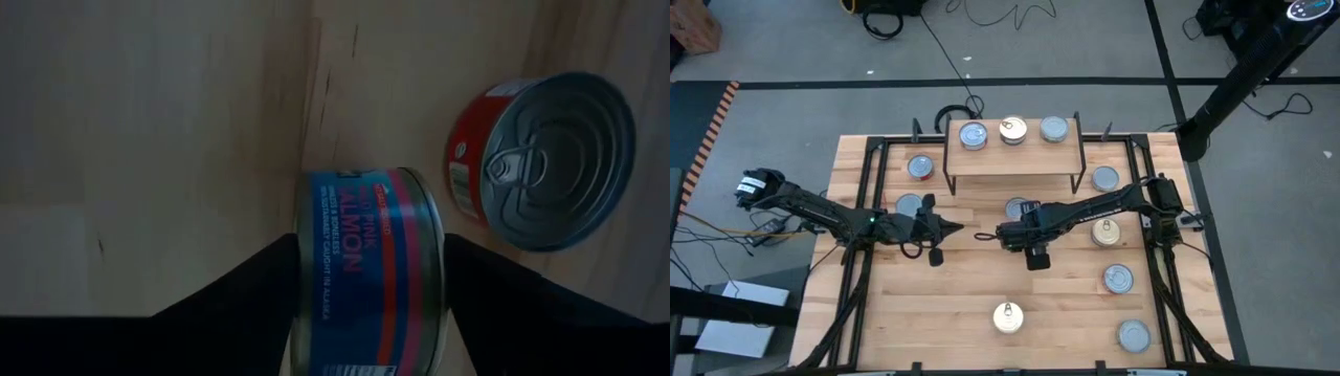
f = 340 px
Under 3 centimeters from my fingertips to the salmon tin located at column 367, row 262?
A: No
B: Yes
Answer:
B
